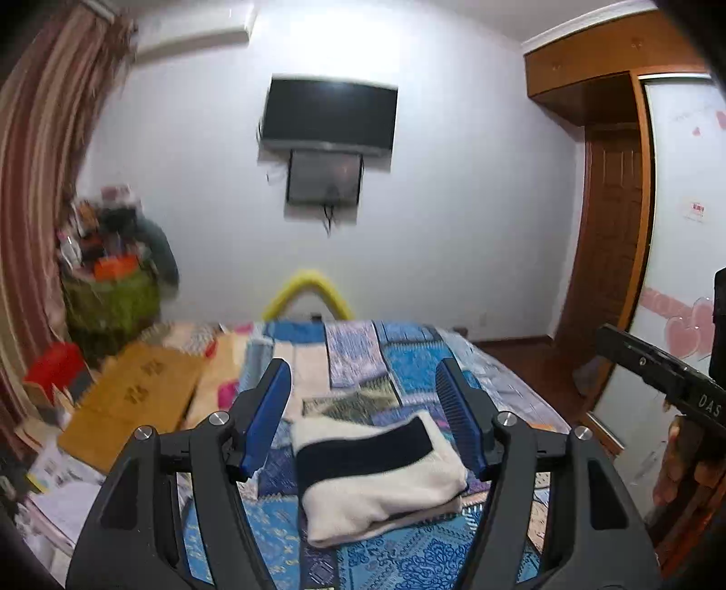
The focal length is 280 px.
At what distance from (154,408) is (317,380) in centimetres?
46.3

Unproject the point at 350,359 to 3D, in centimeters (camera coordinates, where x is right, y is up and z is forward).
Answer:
(-4.0, -19.8, 81.6)

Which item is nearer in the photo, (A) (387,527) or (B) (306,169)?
(A) (387,527)

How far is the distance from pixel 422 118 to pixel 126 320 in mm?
2032

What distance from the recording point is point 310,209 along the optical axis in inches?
59.69

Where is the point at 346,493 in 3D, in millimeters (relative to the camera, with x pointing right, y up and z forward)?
(-20, -239, 270)

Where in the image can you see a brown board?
(132,400)

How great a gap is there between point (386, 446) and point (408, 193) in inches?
58.79

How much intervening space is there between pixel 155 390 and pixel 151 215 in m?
1.294

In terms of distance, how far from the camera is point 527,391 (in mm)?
722

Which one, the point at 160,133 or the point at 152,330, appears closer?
the point at 152,330

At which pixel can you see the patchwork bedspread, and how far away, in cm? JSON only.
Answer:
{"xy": [409, 363], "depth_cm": 81.1}

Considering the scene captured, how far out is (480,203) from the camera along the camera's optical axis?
169.0 cm

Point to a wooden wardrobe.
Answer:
[608, 272]

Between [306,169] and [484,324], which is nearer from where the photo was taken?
[306,169]

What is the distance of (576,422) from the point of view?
115.0 centimetres

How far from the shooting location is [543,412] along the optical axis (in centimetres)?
63.5

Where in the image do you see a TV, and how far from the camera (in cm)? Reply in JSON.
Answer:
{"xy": [329, 116], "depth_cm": 130.2}

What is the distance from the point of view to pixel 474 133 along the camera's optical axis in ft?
5.029

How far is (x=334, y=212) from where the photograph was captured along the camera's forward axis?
1548 mm

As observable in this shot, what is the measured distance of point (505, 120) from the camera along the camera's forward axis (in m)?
1.531
